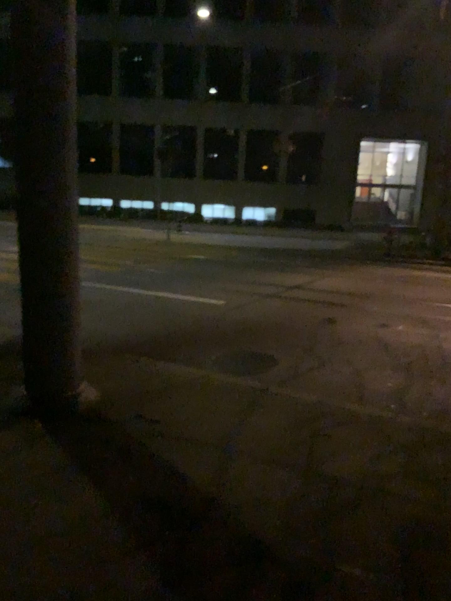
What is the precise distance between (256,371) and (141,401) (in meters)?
1.32

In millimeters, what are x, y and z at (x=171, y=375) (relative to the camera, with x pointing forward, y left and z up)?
(4406, 462, -712)

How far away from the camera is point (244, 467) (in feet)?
9.06

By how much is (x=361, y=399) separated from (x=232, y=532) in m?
2.24

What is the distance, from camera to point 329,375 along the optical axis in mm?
4754

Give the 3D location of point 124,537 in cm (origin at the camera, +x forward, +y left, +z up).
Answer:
(217, 43, -104)

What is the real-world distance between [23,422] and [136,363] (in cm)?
144

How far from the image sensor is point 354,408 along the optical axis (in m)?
3.89

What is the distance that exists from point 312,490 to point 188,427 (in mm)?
1014

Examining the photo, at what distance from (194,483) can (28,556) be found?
2.75 ft

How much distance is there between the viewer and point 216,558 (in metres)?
2.07

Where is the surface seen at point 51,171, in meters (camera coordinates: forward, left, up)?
(3.31, 1.13, 0.80)

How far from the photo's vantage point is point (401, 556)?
6.82 feet

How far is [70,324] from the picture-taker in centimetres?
358

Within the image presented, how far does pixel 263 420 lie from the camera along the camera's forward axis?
3.47 m

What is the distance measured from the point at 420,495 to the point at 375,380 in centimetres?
227

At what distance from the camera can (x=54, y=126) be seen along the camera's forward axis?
10.6ft

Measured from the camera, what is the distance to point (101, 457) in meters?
2.85
